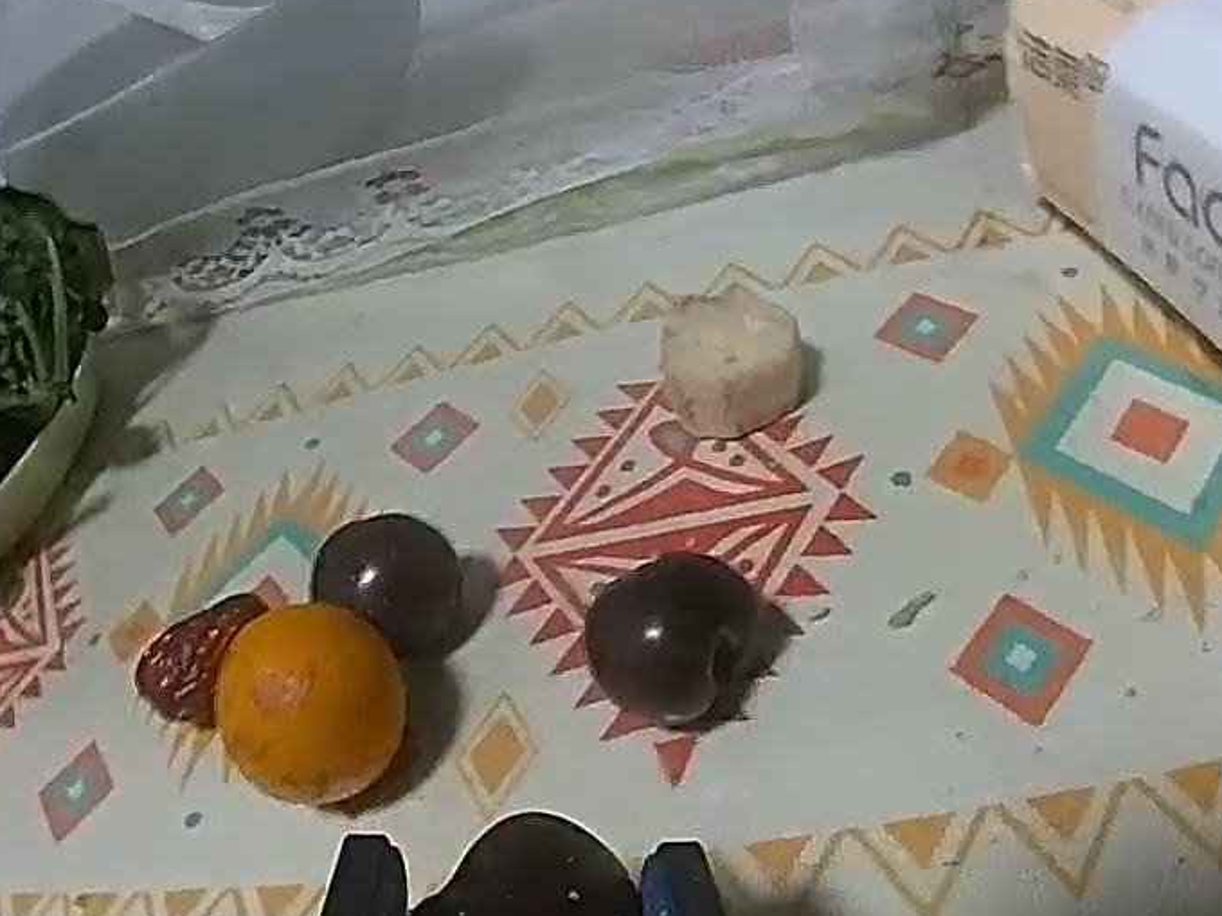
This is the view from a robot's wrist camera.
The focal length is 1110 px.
1. If the arm must grab whichever item is horizontally nearer the right edge of the image, which does it take, the red date or the pale chunk? Return JSON.
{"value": "the pale chunk"}
2. After a horizontal flip of the picture, which one should I tell a viewer is the leftmost, the pale chunk or the red date? Return JSON.
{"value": "the pale chunk"}
